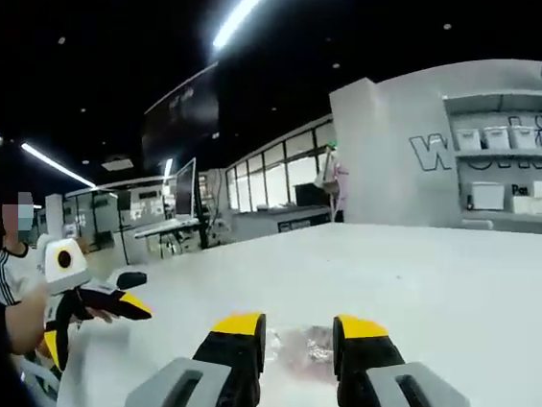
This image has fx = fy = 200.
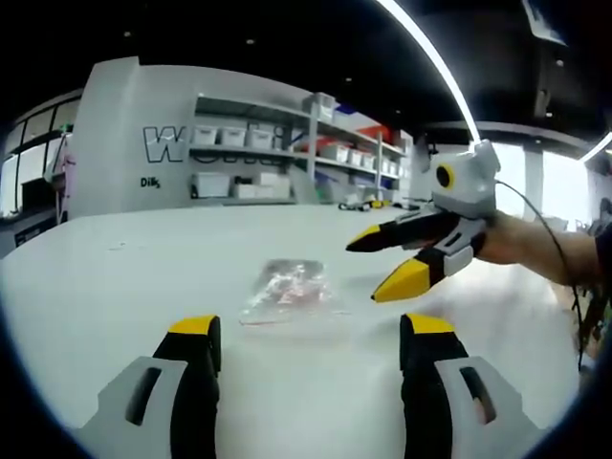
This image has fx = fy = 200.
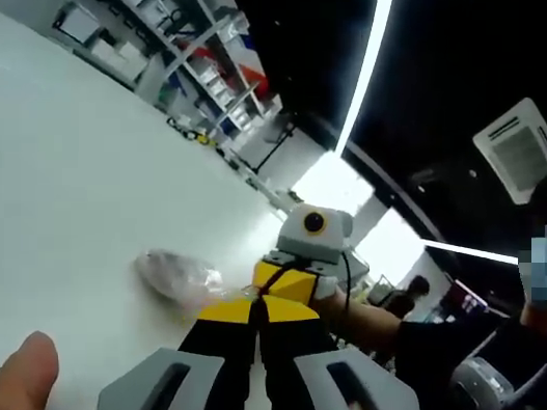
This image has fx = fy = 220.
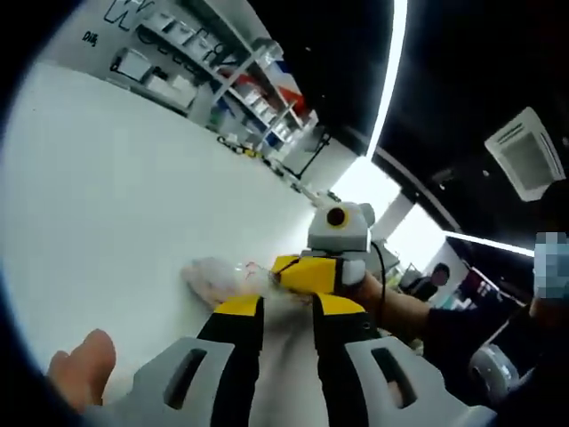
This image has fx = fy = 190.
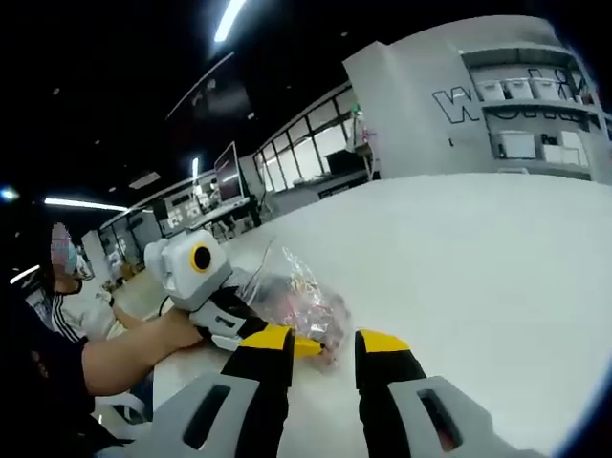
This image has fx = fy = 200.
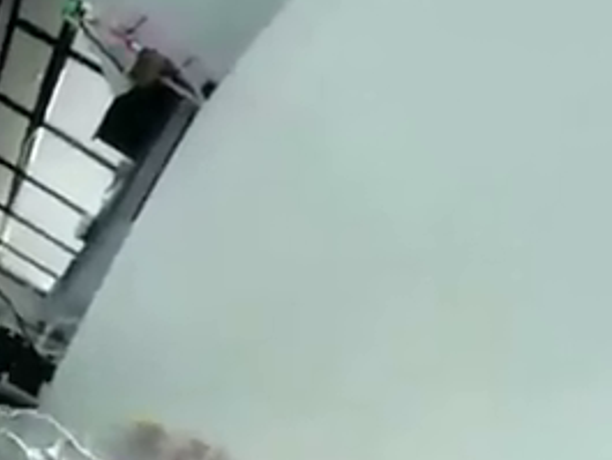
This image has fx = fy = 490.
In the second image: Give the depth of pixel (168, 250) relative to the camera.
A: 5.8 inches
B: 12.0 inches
B: 12.0 inches
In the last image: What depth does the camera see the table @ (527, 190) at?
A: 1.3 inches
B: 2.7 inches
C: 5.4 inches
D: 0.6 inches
C: 5.4 inches
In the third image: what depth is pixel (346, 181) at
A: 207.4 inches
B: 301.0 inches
A: 207.4 inches
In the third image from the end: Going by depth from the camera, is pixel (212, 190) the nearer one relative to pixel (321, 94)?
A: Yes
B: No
A: Yes
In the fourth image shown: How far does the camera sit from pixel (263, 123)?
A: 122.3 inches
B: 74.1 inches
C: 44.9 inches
A: 122.3 inches
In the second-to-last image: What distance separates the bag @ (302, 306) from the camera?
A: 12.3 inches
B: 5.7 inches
B: 5.7 inches
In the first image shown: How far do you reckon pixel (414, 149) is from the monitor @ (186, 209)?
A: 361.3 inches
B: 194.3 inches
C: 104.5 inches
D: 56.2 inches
C: 104.5 inches
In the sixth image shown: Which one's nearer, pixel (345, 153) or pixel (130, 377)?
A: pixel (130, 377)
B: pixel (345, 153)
B: pixel (345, 153)
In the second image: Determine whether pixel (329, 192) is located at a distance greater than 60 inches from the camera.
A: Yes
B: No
A: Yes
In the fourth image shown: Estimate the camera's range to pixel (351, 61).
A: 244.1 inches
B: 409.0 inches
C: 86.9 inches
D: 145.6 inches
C: 86.9 inches
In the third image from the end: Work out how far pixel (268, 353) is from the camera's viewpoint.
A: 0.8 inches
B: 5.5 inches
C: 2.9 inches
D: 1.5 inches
B: 5.5 inches
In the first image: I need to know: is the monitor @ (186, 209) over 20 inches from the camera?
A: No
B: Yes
B: Yes
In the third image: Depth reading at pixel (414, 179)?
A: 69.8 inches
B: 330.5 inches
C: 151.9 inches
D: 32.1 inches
C: 151.9 inches
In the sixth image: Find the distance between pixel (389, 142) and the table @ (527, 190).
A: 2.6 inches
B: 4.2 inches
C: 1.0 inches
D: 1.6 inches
B: 4.2 inches
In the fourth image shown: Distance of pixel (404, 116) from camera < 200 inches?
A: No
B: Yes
B: Yes
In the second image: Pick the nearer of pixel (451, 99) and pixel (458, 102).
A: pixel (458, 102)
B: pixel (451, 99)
A: pixel (458, 102)
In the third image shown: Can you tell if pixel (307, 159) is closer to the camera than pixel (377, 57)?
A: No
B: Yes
A: No
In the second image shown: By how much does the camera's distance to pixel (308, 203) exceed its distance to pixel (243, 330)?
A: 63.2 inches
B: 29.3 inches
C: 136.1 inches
A: 63.2 inches
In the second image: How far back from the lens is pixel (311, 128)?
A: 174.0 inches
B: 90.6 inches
B: 90.6 inches
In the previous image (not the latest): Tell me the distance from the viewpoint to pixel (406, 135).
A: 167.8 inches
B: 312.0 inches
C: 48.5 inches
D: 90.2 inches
D: 90.2 inches
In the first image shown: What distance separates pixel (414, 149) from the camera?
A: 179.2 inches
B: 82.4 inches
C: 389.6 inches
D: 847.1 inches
B: 82.4 inches
